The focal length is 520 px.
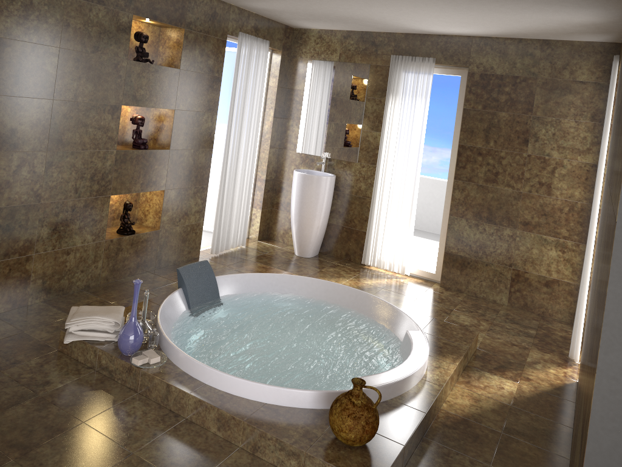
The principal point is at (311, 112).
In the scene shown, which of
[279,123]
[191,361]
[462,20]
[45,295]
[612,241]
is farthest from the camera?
[279,123]

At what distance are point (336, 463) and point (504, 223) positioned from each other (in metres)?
3.25

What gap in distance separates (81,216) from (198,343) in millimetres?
1395

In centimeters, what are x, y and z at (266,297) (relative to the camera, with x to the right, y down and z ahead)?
(-35, 144, 409)

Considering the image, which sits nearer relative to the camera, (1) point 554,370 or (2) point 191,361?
(2) point 191,361

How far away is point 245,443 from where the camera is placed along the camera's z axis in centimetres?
242

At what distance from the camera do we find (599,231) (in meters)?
3.14

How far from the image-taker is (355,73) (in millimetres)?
5757

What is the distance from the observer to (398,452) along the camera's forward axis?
7.69 feet

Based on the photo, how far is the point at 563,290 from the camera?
4.67 m

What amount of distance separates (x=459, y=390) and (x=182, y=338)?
1.73m

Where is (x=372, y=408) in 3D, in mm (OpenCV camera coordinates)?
(272, 1318, 2342)

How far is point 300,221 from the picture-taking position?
18.1 feet

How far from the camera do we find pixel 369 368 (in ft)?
10.4

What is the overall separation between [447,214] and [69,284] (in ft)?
11.4

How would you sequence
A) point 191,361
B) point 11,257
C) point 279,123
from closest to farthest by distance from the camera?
point 191,361 < point 11,257 < point 279,123

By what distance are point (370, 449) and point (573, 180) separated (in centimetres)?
325

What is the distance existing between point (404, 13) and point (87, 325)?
10.8 ft

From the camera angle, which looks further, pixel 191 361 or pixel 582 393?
pixel 191 361

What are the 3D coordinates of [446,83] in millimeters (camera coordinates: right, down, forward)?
(5181, -1111, 20126)

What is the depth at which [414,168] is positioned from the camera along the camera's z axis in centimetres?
538

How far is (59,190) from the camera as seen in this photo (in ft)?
12.2

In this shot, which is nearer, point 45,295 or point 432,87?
point 45,295
